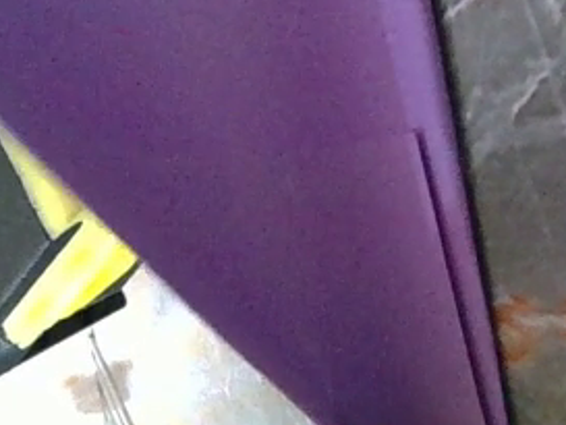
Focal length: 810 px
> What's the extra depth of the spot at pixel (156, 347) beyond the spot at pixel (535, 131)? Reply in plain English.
How much farther the spot at pixel (156, 347) is than the spot at pixel (535, 131) from the camera: 25.1 cm.
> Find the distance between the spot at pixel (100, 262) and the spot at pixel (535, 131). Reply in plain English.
The vector from the spot at pixel (100, 262) to the spot at pixel (535, 131) has a length of 9.6 cm.
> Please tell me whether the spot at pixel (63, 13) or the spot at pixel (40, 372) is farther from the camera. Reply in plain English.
Between the spot at pixel (63, 13) and the spot at pixel (40, 372), the one lying at greater depth is the spot at pixel (40, 372).
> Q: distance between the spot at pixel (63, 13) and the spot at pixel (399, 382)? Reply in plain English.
The segment joining the spot at pixel (63, 13) and the spot at pixel (399, 382) has a length of 5.7 cm.
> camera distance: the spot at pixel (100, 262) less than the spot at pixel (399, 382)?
No
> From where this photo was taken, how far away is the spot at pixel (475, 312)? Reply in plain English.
The estimated depth of the spot at pixel (475, 312) from the camera is 8.0 cm.
